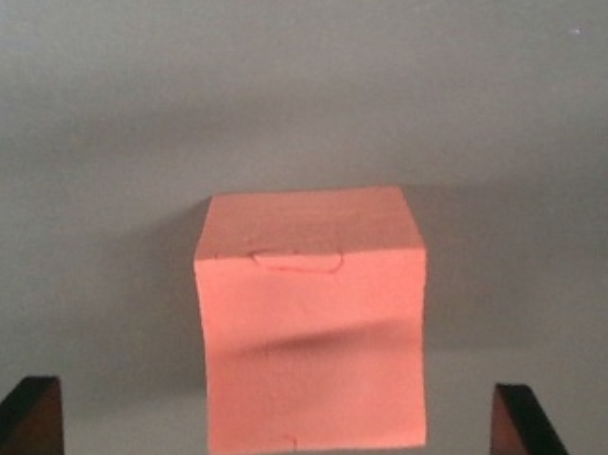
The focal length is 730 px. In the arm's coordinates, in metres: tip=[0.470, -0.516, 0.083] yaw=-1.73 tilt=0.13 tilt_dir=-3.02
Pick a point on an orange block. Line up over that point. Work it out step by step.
Orange block: at (311, 277)
Going straight down, the gripper lands at: (280, 369)
Gap right in the picture ~ 0.008 m
Gap up in the picture ~ 0.026 m
Picture right, in the arm's axes = (cos(yaw), sin(yaw)) = (cos(-1.73), sin(-1.73)) = (-0.159, -0.987)
Picture up, in the arm's axes = (-sin(yaw), cos(yaw)) = (0.987, -0.159)
Move = gap right * picture right + gap up * picture up = 0.008 * (-0.159, -0.987) + 0.026 * (0.987, -0.159) = (0.024, -0.012) m
Target = tip + move = (0.470, -0.516) + (0.024, -0.012) = (0.494, -0.528) m
Distance to move = sqrt(0.024**2 + (-0.012)**2) = 0.027 m
Already lined up (within 0.02 m)? 0.027 >= 0.02, so no
